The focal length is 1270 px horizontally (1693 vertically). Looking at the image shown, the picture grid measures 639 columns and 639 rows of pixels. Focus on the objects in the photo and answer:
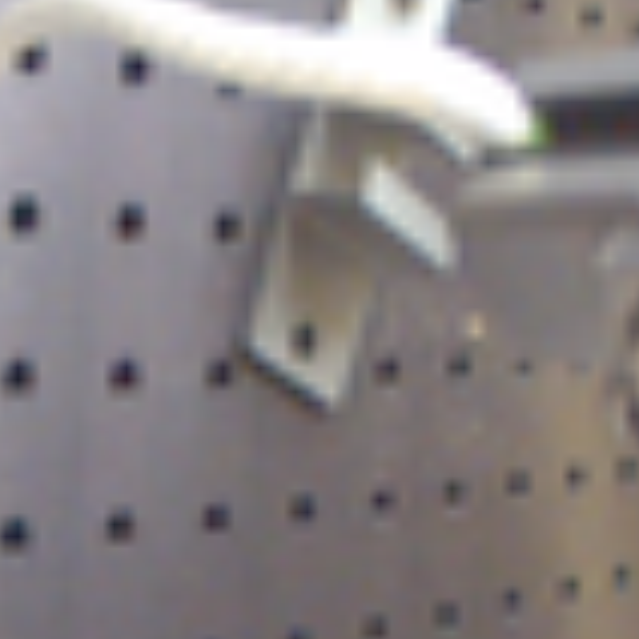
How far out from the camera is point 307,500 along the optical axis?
0.303m

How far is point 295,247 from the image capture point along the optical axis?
28.8 centimetres

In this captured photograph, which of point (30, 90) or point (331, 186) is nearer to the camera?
point (30, 90)

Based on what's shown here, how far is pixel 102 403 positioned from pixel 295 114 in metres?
0.068

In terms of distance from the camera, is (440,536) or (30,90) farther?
(440,536)

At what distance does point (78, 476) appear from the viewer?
0.261 metres

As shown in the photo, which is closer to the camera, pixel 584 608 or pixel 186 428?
pixel 186 428

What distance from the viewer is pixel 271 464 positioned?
292 mm

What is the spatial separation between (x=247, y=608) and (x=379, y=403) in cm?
5.1

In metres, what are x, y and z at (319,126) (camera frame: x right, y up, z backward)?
(0.000, 0.033, -0.287)

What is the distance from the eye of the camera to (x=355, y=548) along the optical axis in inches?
12.20

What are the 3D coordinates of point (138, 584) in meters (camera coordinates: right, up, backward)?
(-0.039, -0.044, -0.272)

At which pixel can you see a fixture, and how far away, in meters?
(367,186), 0.271 meters

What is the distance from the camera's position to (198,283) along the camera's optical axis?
0.277 m

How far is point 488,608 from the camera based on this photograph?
341mm

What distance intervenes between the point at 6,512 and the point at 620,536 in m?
0.200

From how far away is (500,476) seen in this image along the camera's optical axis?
1.117 ft

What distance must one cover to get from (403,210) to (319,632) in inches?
3.21
